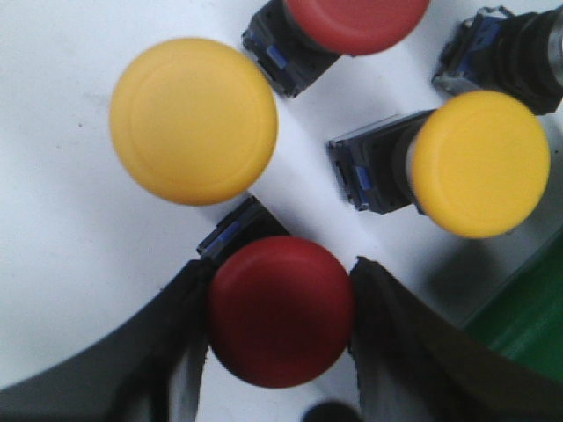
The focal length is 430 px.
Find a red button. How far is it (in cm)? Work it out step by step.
Pixel: (282, 294)
Edge pixels: (281, 236), (281, 387)
Span in pixels = 387 - 236 = 151 px
Real span ≈ 3.7 cm
Distance from the camera = focal length · real span / span in pixels = 430 · 3.7 / 151 = 10.5 cm
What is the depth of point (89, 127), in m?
0.164
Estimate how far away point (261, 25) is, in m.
0.139
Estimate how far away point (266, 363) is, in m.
0.106
